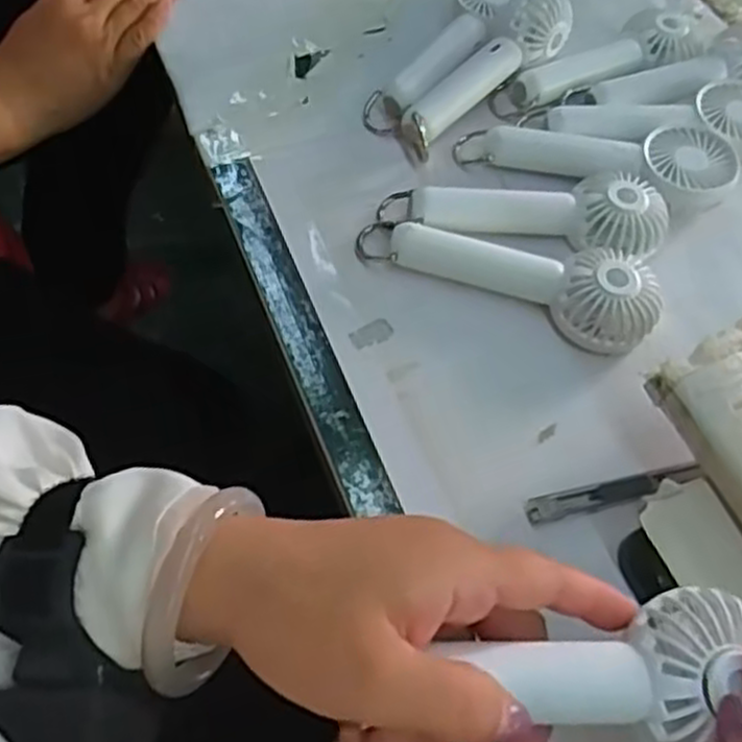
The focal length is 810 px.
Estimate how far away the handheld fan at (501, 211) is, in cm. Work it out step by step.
Opposite edges: (385, 198), (667, 232)
True size ≈ 16.5 cm
Size in the image = √((667 - 385)² + (232 - 198)²) = 284 px
Distance from the camera = focal length × true size / size in the image = 810 × 16.5 / 284 = 47.1 cm
